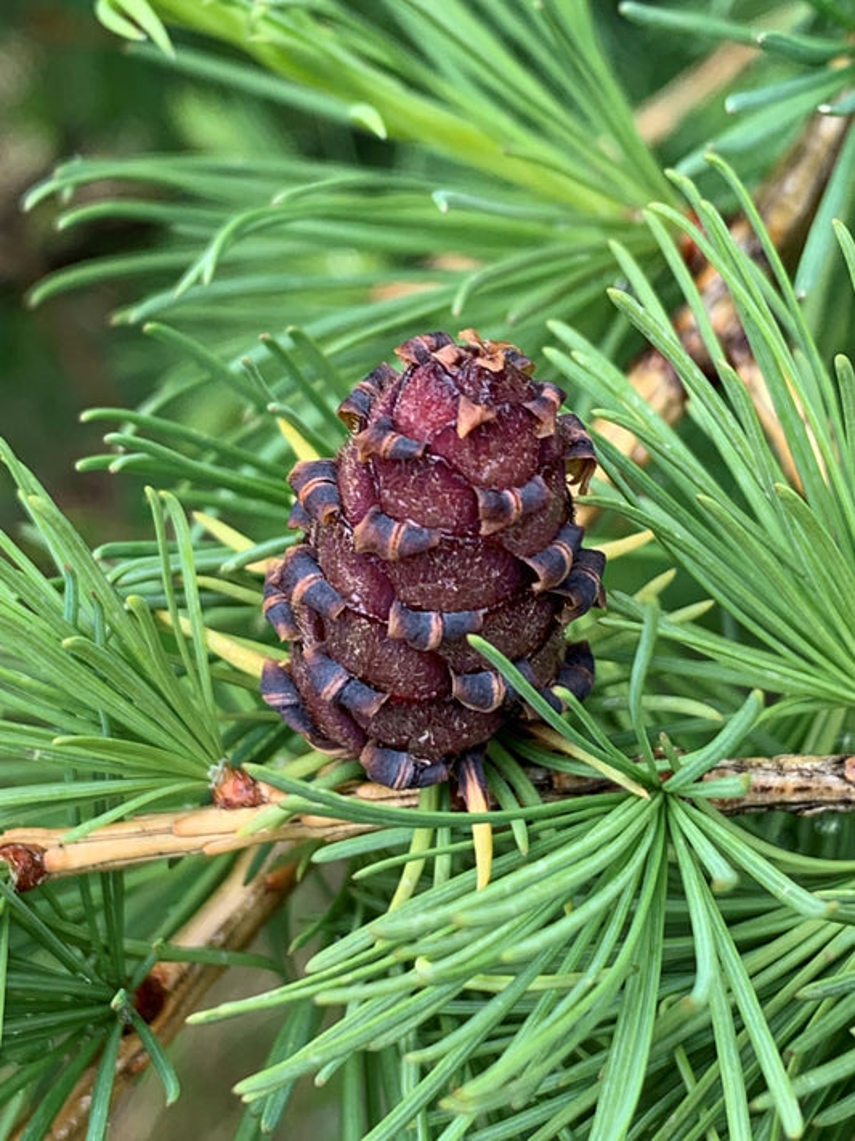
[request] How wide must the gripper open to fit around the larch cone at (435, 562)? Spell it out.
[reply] Two centimetres
